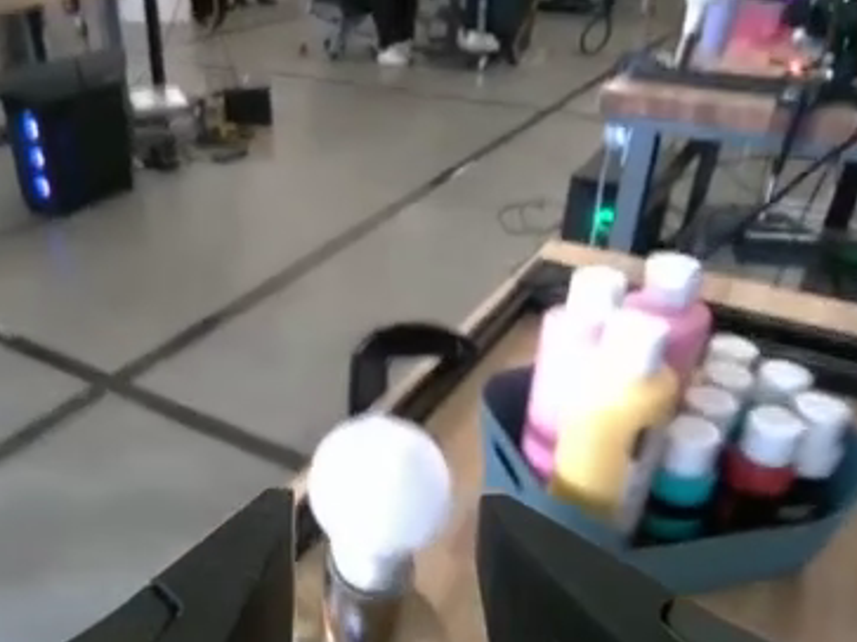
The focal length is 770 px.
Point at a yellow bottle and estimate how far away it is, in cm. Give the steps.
Location: (624, 404)
Endpoints: (585, 511), (650, 316)
Size in the image = sqrt((650 - 585)^2 + (511 - 316)^2) = 206 px
Actual size ≈ 10.4 cm
Distance from the camera = focal length * actual size / size in the image = 770 * 10.4 / 206 = 38.9 cm
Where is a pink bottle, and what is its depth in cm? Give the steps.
Location: (681, 279)
Endpoints: (647, 260), (705, 346)
Size in the image = sqrt((705 - 647)^2 + (346 - 260)^2) = 104 px
Actual size ≈ 5.7 cm
Distance from the camera = focal length * actual size / size in the image = 770 * 5.7 / 104 = 42.2 cm
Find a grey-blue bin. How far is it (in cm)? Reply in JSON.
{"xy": [702, 565], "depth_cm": 41.5}
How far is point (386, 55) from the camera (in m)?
5.360
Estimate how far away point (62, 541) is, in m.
1.674
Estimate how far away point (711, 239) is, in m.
2.418
